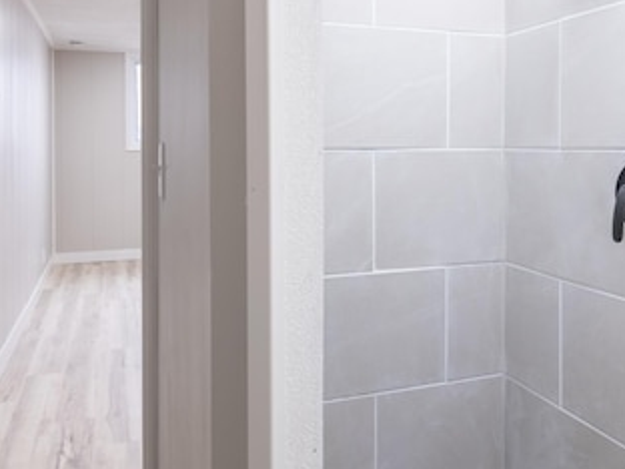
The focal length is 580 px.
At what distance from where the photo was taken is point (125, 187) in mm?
6658

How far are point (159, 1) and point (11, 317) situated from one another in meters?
3.17

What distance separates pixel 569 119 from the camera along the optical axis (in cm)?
129

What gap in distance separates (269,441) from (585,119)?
106 centimetres

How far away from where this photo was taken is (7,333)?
3.74 m

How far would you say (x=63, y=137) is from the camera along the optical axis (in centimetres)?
624

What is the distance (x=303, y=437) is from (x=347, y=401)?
0.95m

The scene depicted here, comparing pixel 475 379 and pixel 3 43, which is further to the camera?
pixel 3 43

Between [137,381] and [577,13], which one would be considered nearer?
[577,13]

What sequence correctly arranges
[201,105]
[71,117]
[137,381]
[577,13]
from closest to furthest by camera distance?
[201,105]
[577,13]
[137,381]
[71,117]

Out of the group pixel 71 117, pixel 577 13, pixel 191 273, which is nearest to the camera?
pixel 191 273

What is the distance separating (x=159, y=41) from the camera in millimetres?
1333

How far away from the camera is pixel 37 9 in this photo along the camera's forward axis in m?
4.34

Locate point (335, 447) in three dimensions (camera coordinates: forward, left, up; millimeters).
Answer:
(1441, -54, -481)

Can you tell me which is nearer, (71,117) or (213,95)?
(213,95)

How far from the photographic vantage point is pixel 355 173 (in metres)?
1.35

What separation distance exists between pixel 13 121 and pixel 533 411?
12.2ft

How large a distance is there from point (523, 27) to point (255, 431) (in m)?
1.23

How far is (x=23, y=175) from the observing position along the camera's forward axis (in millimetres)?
4379

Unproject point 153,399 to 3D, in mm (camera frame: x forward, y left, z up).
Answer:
(1594, 412, -414)

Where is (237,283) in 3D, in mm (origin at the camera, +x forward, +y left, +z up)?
(528, 66, -40)

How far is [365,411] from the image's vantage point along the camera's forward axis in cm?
145

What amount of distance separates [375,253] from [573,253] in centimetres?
44
